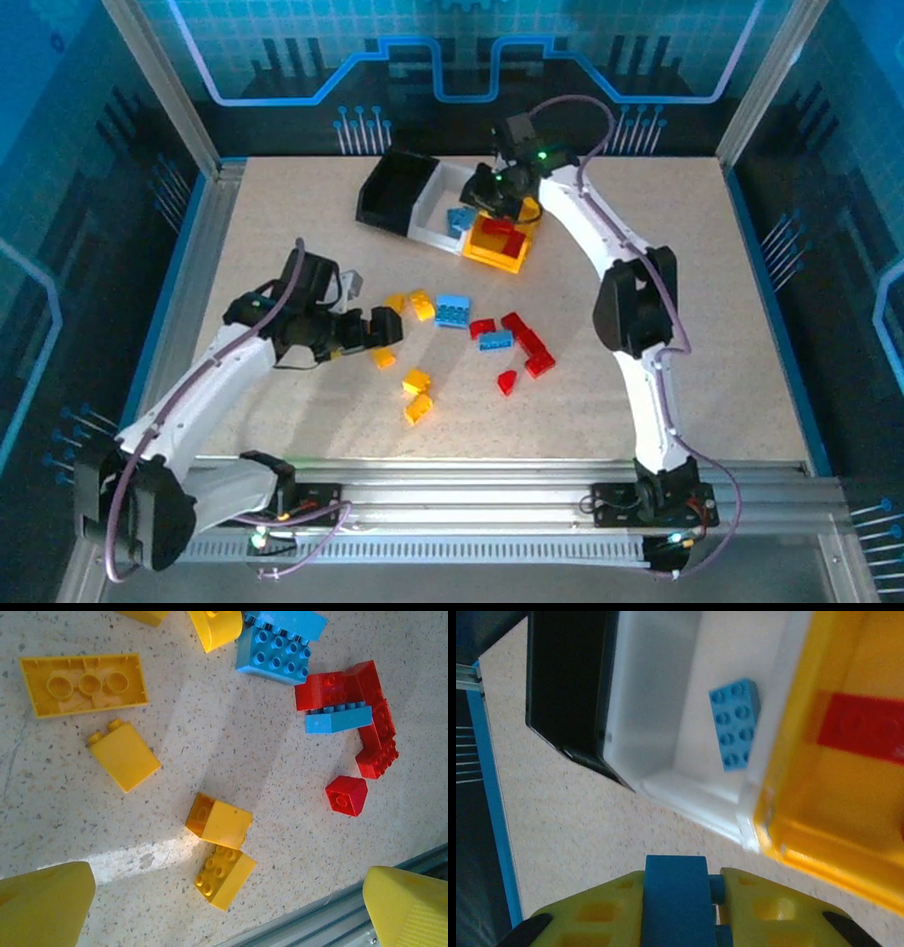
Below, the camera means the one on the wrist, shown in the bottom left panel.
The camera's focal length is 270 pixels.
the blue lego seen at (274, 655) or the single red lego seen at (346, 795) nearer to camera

The blue lego.

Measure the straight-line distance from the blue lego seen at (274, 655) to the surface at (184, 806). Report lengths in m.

0.146 m.

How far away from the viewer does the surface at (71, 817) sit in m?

0.185 m.

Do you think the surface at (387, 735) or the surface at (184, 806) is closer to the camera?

The surface at (184, 806).

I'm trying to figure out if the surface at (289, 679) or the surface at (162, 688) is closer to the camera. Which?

The surface at (162, 688).

